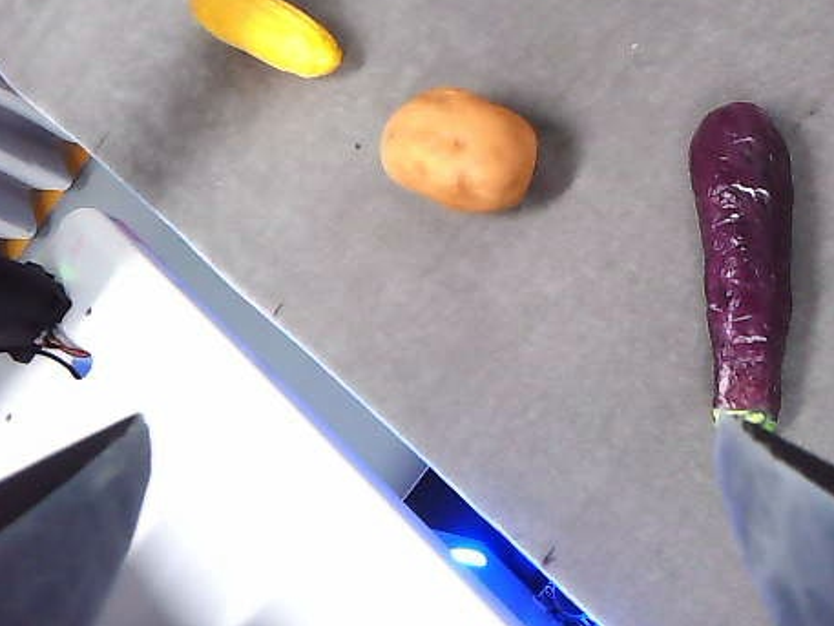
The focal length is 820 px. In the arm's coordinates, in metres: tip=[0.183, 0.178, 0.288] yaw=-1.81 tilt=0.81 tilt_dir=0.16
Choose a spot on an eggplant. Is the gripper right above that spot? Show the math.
Eggplant: pixel (741, 163)
Going straight down, the gripper lands at: (673, 536)
Gap right in the image ~ 0.050 m
Gap up in the image ~ 0.157 m
Image right, in the arm's axes = (cos(yaw), sin(yaw)) = (cos(-1.81), sin(-1.81)) = (-0.237, -0.972)
Image up, in the arm's axes = (-sin(yaw), cos(yaw)) = (0.972, -0.237)
Move = gap right * image right + gap up * image up = 0.050 * (-0.237, -0.972) + 0.157 * (0.972, -0.237) = (0.141, -0.086) m
New position = tip + move = (0.183, 0.178) + (0.141, -0.086) = (0.324, 0.092) m
Distance to move = sqrt(0.141**2 + (-0.086)**2) = 0.165 m
Lined up (within 0.02 m)? 0.165 >= 0.02, so no
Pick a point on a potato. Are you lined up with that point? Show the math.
Potato: pixel (457, 148)
Going straight down, the gripper lands at: (673, 536)
Gap right in the image ~ -0.084 m
Gap up in the image ~ 0.187 m
Image right, in the arm's axes = (cos(yaw), sin(yaw)) = (cos(-1.81), sin(-1.81)) = (-0.237, -0.972)
Image up, in the arm's axes = (-sin(yaw), cos(yaw)) = (0.972, -0.237)
Move = gap right * image right + gap up * image up = -0.084 * (-0.237, -0.972) + 0.187 * (0.972, -0.237) = (0.202, 0.037) m
New position = tip + move = (0.183, 0.178) + (0.202, 0.037) = (0.385, 0.215) m
Distance to move = sqrt(0.202**2 + 0.037**2) = 0.205 m
Lined up (within 0.02 m)? 0.205 >= 0.02, so no
